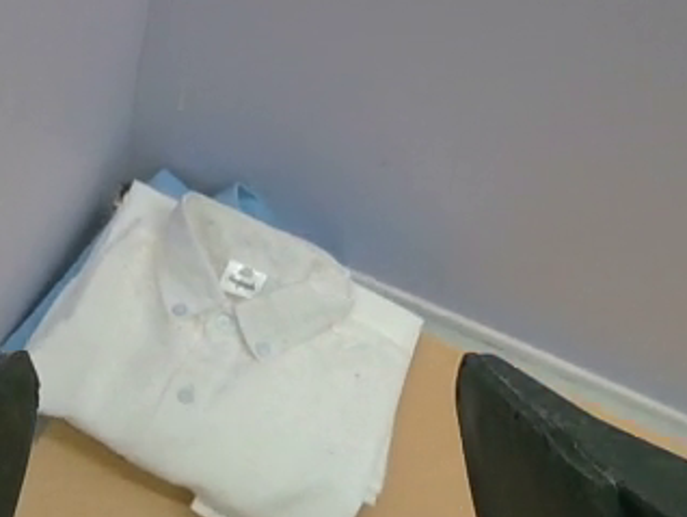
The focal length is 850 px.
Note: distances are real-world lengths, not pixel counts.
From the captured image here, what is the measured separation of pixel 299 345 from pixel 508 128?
23.3cm

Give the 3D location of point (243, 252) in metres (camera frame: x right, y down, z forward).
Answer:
(-0.084, -0.005, 0.698)

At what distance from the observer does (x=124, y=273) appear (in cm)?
67.7

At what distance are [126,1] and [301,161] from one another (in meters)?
0.195

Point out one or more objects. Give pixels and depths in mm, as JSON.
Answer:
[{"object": "light blue shirt", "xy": [240, 195], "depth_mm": 743}, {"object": "white shirt", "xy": [273, 416], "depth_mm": 638}, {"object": "walls", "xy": [554, 7], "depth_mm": 560}]

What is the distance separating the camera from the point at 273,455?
0.619m

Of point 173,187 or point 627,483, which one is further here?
point 173,187

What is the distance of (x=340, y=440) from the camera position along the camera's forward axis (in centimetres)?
64.5

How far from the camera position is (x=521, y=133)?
633 mm

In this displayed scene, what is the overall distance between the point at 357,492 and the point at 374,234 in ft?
0.733

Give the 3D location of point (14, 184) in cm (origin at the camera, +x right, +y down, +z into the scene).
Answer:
(-20.5, -4.6, 51.2)

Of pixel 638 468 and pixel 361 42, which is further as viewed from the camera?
pixel 361 42

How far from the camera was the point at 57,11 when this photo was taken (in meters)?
0.471

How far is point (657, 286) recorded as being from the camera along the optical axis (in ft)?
2.291

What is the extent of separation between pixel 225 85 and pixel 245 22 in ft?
0.197

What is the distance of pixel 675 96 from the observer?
1.913 ft

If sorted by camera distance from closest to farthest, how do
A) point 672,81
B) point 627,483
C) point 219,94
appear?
point 627,483 < point 672,81 < point 219,94

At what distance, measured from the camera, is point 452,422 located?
0.746 metres
